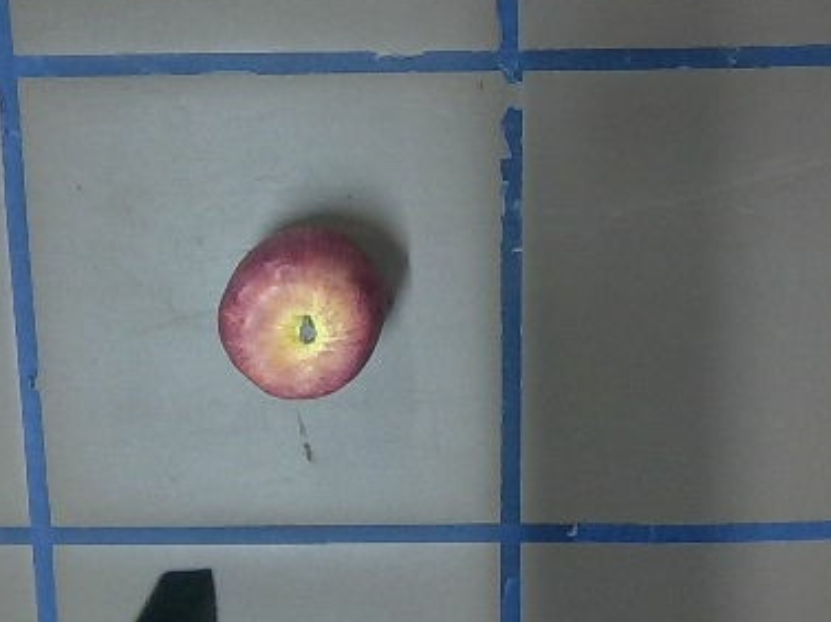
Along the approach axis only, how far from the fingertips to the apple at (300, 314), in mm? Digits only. 278
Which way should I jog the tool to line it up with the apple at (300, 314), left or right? left
